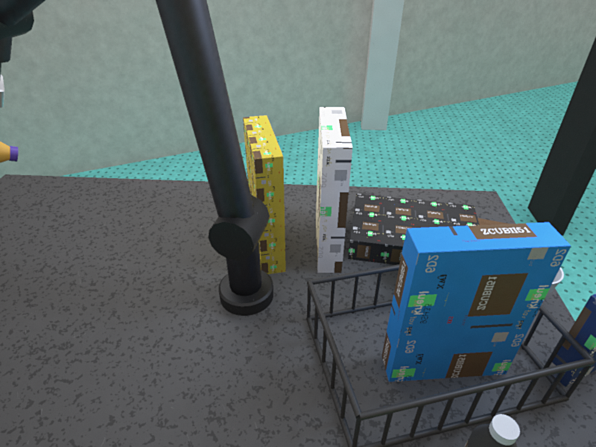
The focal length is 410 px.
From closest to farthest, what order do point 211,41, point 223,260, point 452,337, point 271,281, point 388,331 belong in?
point 211,41, point 452,337, point 388,331, point 271,281, point 223,260

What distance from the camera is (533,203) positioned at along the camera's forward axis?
2.51 metres

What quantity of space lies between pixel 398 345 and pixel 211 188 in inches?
15.45

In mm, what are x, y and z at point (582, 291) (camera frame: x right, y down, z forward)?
(1375, 330, 2007)

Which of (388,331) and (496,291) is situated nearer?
(496,291)

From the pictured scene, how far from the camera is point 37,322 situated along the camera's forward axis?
0.81 metres

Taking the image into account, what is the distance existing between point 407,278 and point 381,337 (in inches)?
9.40

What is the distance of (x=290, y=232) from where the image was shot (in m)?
1.04

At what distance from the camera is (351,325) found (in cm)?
80.2

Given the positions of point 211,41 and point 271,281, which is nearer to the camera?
point 211,41

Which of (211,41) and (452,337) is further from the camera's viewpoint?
(452,337)

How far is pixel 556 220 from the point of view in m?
2.29

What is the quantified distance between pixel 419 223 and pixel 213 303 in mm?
500

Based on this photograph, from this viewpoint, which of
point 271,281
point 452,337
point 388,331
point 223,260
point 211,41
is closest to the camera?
point 211,41

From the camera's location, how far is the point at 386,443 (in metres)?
0.61

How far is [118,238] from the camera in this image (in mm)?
1018

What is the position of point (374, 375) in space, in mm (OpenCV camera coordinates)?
(132, 261, 715)

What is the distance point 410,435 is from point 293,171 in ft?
8.00

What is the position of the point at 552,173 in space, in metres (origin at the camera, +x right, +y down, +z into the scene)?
(1.421, -0.277, 2.317)

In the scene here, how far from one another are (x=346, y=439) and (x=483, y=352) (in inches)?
10.27

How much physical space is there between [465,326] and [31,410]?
695 mm

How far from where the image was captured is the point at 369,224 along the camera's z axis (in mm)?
968

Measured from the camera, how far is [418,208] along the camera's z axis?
3.350 ft
